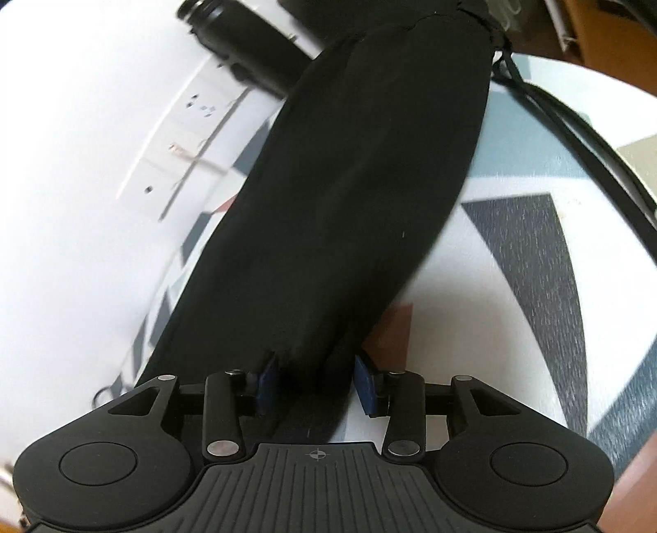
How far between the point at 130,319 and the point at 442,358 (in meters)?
0.64

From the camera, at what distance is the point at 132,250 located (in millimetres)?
507

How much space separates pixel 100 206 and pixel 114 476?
1.791ft

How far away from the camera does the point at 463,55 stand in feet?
0.48

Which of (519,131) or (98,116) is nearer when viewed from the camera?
(519,131)

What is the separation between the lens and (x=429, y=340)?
0.481 ft

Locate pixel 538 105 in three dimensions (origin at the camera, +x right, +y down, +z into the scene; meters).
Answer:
(0.147, -0.117, 0.134)

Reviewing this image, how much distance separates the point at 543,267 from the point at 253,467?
0.14m

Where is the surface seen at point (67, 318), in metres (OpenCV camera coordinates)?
(-0.537, 0.076, 0.513)

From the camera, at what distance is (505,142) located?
0.480ft

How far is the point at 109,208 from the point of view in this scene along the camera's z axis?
0.44 meters

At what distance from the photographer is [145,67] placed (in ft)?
1.11

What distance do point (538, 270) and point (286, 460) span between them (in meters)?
0.13

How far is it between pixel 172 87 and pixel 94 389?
0.75 m

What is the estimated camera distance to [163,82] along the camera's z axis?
14.47 inches

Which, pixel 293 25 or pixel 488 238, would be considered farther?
pixel 293 25

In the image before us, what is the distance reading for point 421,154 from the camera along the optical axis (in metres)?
0.15

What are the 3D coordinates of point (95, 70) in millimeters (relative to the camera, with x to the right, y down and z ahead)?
(-344, -338, 301)

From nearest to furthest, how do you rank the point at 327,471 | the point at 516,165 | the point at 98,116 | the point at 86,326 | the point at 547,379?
the point at 327,471
the point at 547,379
the point at 516,165
the point at 98,116
the point at 86,326

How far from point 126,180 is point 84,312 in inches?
12.15

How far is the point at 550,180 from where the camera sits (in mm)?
120

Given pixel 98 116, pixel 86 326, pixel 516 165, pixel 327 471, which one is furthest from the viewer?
pixel 86 326

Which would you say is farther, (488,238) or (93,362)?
(93,362)
